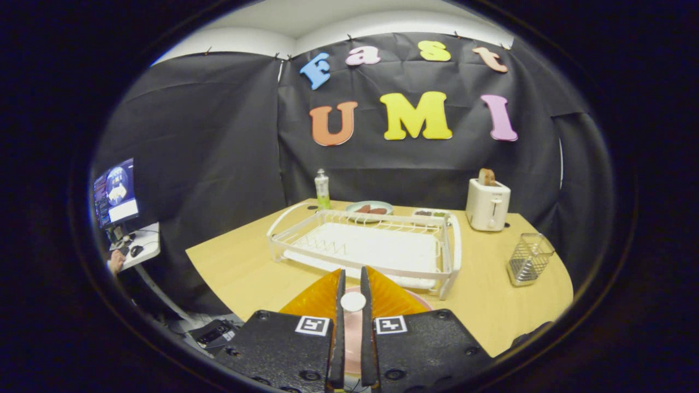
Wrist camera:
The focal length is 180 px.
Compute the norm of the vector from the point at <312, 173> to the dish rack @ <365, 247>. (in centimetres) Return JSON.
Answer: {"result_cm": 69.9}
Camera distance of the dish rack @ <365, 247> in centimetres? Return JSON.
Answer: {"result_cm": 43.8}
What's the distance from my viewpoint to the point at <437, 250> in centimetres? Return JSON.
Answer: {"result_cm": 38.9}
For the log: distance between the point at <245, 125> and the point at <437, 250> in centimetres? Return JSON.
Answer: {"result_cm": 113.0}
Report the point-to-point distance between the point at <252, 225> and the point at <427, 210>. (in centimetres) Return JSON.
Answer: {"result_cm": 72.0}
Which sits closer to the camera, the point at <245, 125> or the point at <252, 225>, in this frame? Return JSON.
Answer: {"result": "point at <252, 225>"}
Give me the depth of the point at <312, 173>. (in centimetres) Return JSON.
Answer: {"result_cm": 99.8}
